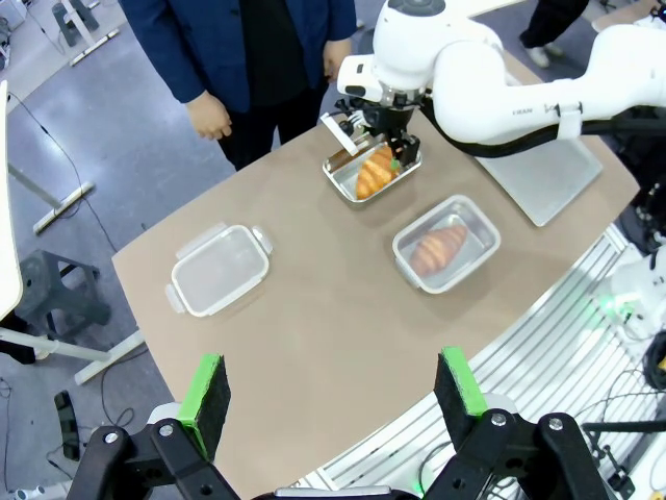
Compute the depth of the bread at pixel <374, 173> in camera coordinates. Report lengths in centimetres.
Depth: 71.8 centimeters.
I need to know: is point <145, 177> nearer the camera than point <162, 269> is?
No.
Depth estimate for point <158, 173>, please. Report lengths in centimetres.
I'd say 185.5 centimeters.
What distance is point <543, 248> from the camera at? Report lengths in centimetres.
Point <543, 248> sits about 71.7 centimeters away.
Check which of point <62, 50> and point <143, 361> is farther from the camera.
The more distant is point <62, 50>.
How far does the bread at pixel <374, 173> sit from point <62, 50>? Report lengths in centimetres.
Roughly 351.2 centimeters.
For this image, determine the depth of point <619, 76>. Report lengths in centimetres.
31.4 centimeters, roughly.
